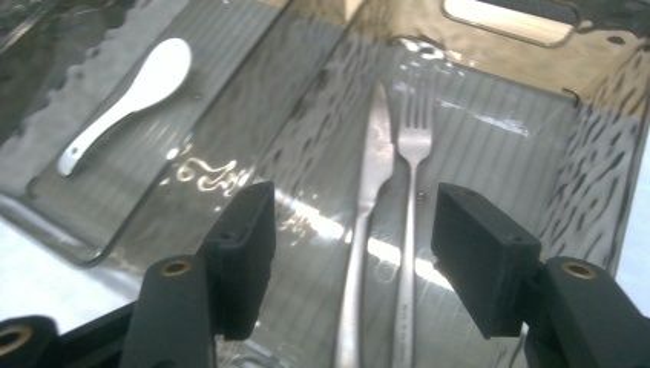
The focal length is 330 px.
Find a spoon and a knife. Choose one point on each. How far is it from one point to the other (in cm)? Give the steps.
Spoon: pixel (161, 75), depth ≈ 26.0 cm
Knife: pixel (380, 149), depth ≈ 23.8 cm
Difference across the image ≈ 17.8 cm
Depth difference = 26.0 − 23.8 = 2.2 cm
Distance = √(difference across the image² + depth difference²) = √(17.8² + 2.2²) = 17.9 cm
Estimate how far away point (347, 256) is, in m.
0.213
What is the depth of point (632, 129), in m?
0.158
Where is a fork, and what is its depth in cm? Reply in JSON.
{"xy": [416, 124], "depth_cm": 24.5}
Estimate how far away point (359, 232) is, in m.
0.215
